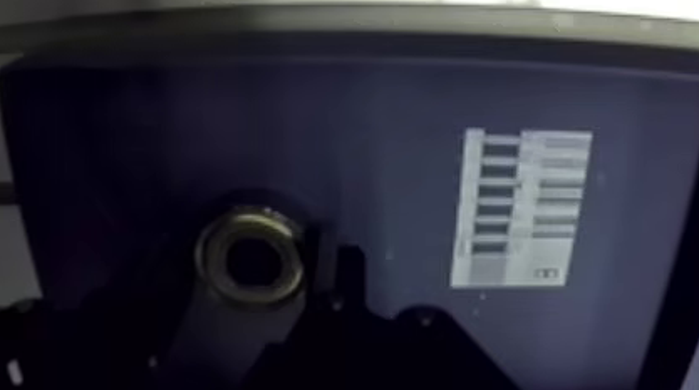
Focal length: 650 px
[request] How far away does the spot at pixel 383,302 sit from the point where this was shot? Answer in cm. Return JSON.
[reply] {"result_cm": 19}
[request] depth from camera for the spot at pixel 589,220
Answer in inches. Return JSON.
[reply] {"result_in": 7}
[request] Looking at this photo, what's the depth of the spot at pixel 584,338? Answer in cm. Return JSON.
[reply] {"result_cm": 20}
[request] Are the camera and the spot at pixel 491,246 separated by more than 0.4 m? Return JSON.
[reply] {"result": false}
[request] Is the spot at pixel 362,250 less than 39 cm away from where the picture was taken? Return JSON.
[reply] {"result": true}
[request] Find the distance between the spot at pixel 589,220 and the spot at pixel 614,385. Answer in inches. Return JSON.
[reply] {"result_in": 3}
